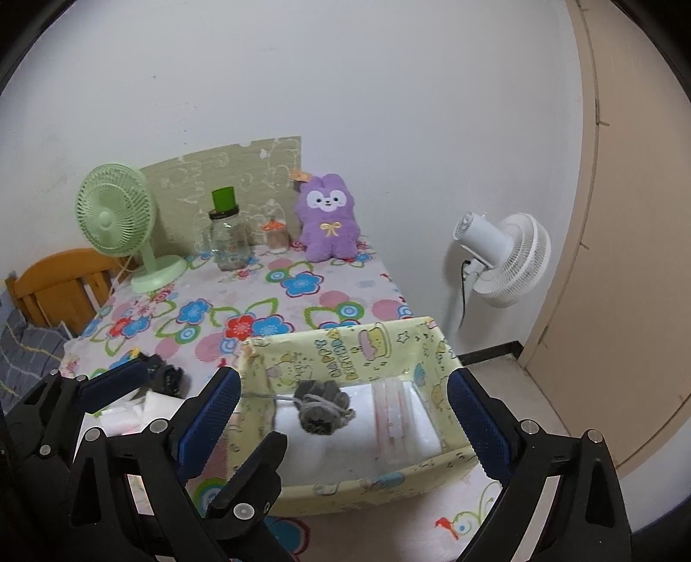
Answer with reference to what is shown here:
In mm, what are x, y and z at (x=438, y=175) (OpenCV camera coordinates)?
(271, -345, 671)

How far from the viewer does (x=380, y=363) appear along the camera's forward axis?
0.281 m

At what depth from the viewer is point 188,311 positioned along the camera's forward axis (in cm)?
44.9

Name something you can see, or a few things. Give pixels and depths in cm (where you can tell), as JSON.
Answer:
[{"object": "yellow fabric bin", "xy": [346, 348], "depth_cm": 26.5}, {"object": "grey bath pouf", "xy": [322, 409], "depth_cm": 23.7}, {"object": "flat white packet", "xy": [130, 413], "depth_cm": 21.7}, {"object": "clear plastic packet", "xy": [395, 411]}]

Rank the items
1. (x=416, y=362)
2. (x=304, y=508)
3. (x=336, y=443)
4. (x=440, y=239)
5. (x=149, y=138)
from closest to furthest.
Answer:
(x=304, y=508) < (x=336, y=443) < (x=416, y=362) < (x=149, y=138) < (x=440, y=239)

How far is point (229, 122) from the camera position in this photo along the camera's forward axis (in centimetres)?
50.8

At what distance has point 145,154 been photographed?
1.607 ft

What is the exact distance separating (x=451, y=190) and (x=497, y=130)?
0.883 feet

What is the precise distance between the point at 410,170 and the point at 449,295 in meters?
0.479

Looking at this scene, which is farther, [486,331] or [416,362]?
[486,331]

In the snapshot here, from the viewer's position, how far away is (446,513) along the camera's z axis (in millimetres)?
175

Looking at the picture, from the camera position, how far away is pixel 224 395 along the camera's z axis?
0.094 m

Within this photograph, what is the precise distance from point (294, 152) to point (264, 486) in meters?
0.672

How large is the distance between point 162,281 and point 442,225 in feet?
2.613

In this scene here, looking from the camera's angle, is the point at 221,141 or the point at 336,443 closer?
the point at 336,443

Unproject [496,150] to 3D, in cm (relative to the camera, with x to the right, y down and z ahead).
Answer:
(47.8, -45.5, 63.8)

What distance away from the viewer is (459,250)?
2.688 ft

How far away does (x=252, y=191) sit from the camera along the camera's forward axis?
0.621 meters
